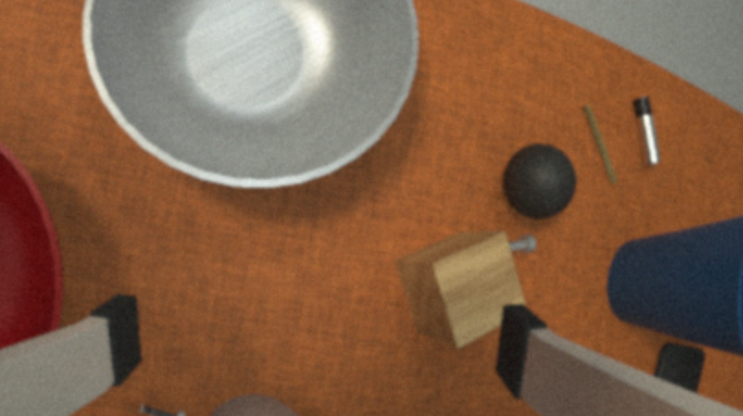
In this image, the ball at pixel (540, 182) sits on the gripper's right.
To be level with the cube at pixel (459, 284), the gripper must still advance 0.078 meters.
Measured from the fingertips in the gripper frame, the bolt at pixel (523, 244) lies 0.115 meters to the right, 0.000 meters up and 0.132 meters forward.
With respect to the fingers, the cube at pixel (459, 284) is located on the right.
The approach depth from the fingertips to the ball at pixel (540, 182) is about 0.107 meters.
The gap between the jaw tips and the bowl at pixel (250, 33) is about 0.164 meters.
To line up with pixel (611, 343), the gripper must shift right.
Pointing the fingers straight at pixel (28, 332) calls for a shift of 0.132 meters to the left and 0.026 meters down.
